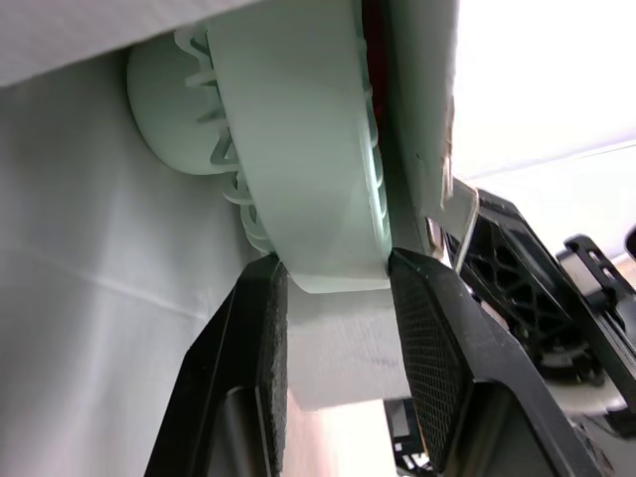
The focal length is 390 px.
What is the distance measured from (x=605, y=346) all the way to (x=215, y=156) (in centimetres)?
14.8

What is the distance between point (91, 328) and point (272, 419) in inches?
1.88

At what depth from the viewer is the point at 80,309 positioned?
0.271ft

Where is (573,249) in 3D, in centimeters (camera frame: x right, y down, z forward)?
(10.6, 0.5, 16.0)

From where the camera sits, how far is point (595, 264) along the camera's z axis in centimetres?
15.2

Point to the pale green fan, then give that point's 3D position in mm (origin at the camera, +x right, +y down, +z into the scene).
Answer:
[299,149], at (-3, -16, 70)

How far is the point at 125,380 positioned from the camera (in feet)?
0.298

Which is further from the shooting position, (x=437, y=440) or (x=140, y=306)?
(x=140, y=306)

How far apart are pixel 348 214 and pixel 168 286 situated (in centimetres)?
6.1

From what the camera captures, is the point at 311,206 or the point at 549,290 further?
the point at 549,290

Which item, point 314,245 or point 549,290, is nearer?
point 314,245

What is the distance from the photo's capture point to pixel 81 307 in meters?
0.083

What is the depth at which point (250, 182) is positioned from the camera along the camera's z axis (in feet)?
0.243

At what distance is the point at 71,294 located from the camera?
8.1cm

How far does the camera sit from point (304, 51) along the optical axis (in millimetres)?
62

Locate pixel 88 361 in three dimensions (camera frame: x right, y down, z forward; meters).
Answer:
(-0.049, 0.026, 0.082)

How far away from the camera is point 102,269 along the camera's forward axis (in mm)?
89

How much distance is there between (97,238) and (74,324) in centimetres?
2.0
